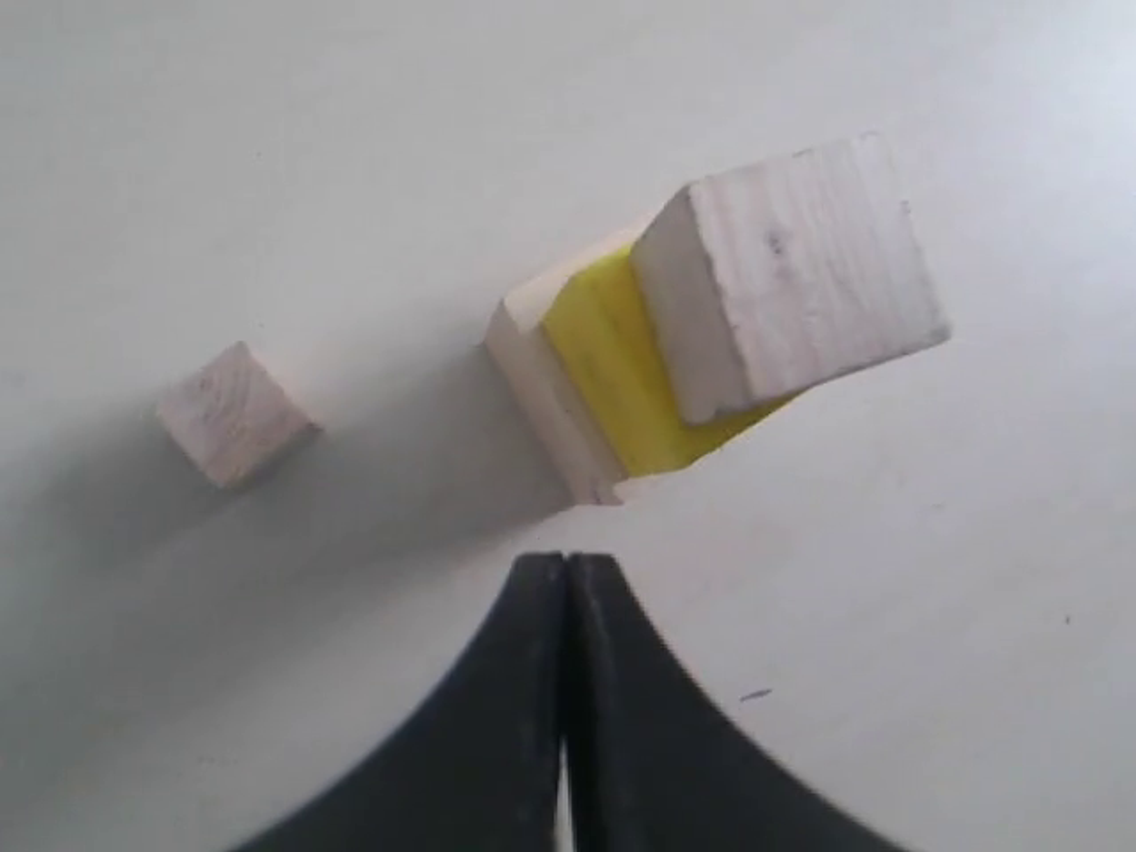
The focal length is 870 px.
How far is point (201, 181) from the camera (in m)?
0.353
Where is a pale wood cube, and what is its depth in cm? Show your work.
Position in the image: (783, 270)
Endpoints: (654, 319), (911, 230)
Span in the image = √((911 - 654)² + (319 - 230)²) = 272 px
Real span ≈ 6.1 cm
Distance from the camera = focal length × real span / span in the image = 870 × 6.1 / 272 = 19.5 cm
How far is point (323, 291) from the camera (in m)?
0.356
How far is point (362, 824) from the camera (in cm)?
6.0
